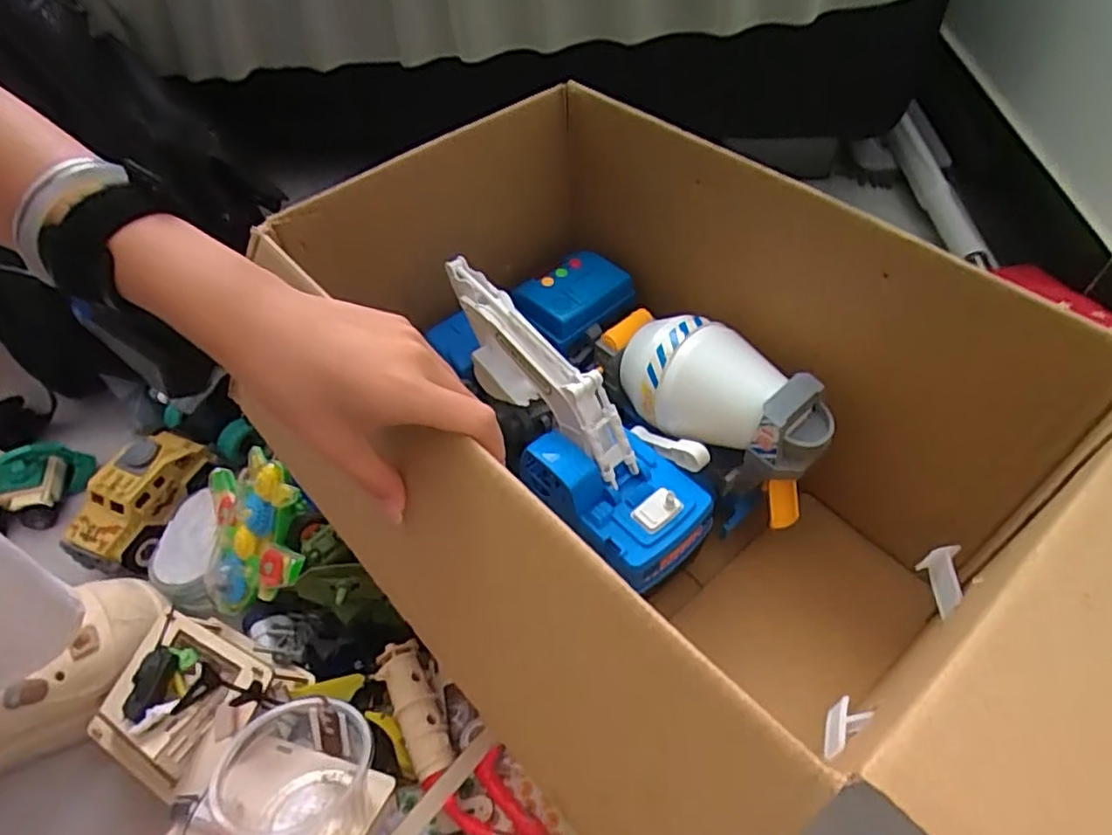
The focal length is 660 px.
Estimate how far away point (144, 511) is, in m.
0.50
